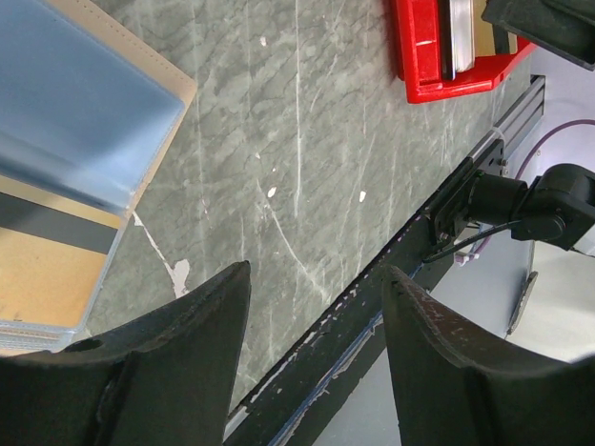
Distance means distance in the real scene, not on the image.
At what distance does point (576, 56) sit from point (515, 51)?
0.098 metres

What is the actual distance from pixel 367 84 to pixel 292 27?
0.296 ft

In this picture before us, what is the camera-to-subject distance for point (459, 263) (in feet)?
1.852

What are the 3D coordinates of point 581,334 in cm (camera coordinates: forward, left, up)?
(90.4, -66.4, -26.0)

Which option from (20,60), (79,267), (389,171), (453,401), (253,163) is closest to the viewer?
(453,401)

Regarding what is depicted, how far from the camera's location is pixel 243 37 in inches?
9.41

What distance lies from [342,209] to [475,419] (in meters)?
0.296

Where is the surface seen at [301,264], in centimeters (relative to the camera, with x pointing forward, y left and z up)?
(32.6, -0.4, -3.3)

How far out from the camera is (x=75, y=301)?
19.3 cm

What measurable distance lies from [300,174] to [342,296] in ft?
0.455

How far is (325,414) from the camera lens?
0.400 metres

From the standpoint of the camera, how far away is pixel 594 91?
1.964 ft

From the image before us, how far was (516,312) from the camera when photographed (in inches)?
34.59

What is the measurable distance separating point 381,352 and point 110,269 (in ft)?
1.064

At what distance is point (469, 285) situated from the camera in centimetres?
62.0

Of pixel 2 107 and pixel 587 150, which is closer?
pixel 2 107

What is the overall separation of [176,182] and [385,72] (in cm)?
20.5

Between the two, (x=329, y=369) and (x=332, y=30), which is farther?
(x=329, y=369)

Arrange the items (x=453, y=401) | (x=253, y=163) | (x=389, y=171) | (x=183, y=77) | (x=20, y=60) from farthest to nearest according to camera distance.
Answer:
(x=389, y=171)
(x=253, y=163)
(x=183, y=77)
(x=20, y=60)
(x=453, y=401)

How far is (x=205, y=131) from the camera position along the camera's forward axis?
0.238 metres

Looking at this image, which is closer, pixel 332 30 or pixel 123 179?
pixel 123 179

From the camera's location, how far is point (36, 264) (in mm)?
179

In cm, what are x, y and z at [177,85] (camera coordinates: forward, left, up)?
(21.9, 6.2, 7.2)
